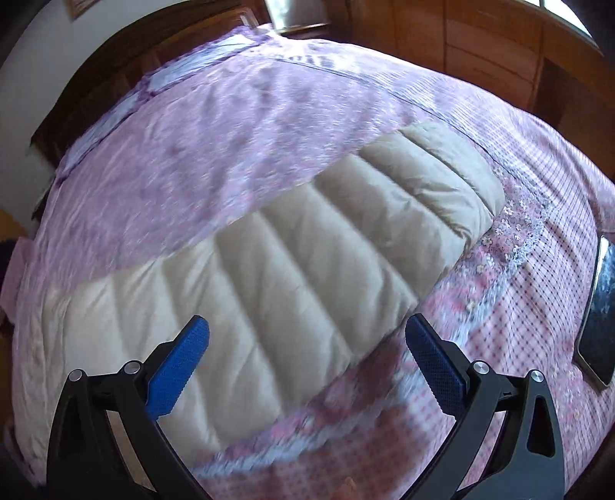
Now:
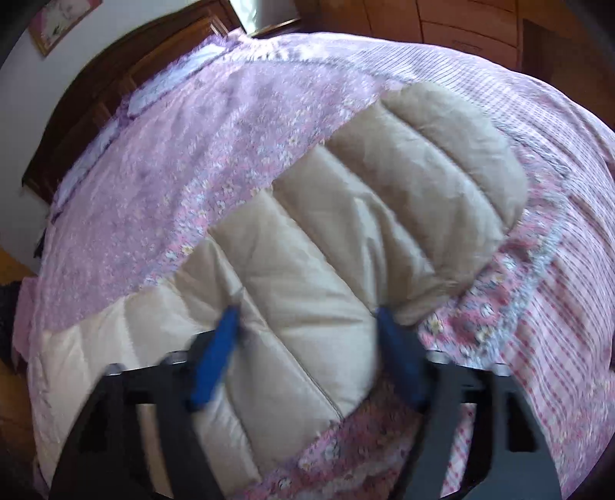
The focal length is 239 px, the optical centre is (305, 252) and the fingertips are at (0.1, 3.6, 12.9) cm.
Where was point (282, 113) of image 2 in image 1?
[320, 120]
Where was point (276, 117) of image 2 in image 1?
[315, 122]
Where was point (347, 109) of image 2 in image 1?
[377, 127]
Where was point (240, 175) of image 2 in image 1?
[283, 166]
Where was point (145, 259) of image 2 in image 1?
[184, 225]
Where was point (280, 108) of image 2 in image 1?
[318, 115]
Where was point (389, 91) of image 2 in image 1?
[413, 119]
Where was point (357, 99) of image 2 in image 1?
[385, 119]
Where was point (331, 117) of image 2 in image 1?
[363, 131]
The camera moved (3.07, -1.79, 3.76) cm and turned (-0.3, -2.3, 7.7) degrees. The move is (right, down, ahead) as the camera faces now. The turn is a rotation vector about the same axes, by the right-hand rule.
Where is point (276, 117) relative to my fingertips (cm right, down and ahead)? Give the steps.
Same point in image 1: (315, 122)
Lens distortion: too large to triangulate
Depth by eye ≈ 22.2 cm
Right of the camera ≈ -3.1 cm
Down from the camera ≈ -14.3 cm
Offset = (right, down, depth) - fingertips = (-3.1, -14.3, 22.2) - (0.1, 3.6, 12.9) = (-3.2, -17.9, 9.3) cm
Between the fingers? no
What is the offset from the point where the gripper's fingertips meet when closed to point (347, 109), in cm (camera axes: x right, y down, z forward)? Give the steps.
Same point in image 1: (377, 127)
Lens distortion: too large to triangulate
Depth by eye ≈ 19.6 cm
Right of the camera ≈ 4.0 cm
Down from the camera ≈ -13.7 cm
Offset = (right, down, depth) - fingertips = (4.0, -13.7, 19.6) - (0.1, 3.6, 12.9) = (3.9, -17.3, 6.7) cm
Between the fingers? no
